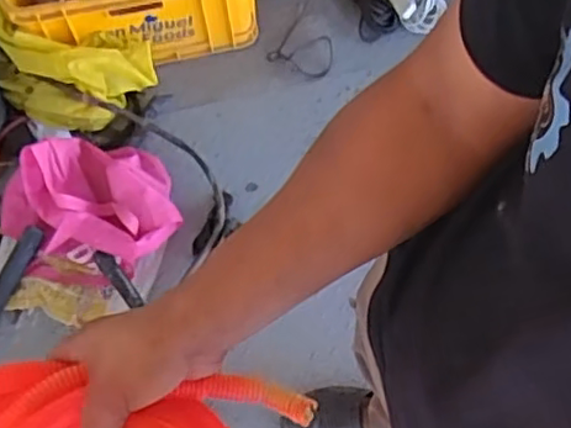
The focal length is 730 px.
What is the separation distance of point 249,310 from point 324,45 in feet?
3.947

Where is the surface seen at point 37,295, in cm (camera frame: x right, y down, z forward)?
(-47.4, 15.8, 144.7)

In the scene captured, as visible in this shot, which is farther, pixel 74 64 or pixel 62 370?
pixel 74 64

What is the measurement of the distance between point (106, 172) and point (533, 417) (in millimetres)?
1221

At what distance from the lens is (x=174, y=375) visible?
19.50 inches

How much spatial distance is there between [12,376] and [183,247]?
0.928 meters

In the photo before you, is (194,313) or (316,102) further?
(316,102)

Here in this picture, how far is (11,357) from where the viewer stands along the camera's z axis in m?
1.437

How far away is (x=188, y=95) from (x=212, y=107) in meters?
0.064

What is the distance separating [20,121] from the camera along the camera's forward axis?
1.567m

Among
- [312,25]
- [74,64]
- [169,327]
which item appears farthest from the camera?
[312,25]

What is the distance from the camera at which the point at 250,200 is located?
151.1cm

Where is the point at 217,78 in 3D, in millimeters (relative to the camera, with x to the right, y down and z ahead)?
(-145, -293, 1618)

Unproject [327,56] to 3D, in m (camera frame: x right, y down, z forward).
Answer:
(0.093, -0.343, 1.608)

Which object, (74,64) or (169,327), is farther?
(74,64)

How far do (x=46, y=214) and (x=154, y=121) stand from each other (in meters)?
0.296

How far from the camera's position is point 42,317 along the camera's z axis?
1460mm

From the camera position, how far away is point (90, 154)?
149.1 centimetres

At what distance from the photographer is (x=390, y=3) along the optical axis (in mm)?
1608

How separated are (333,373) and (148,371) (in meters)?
0.920

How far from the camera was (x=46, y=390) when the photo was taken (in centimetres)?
51.3

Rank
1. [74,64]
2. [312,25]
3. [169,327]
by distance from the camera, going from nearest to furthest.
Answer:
[169,327] < [74,64] < [312,25]

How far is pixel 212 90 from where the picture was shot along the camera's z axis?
161.1 cm
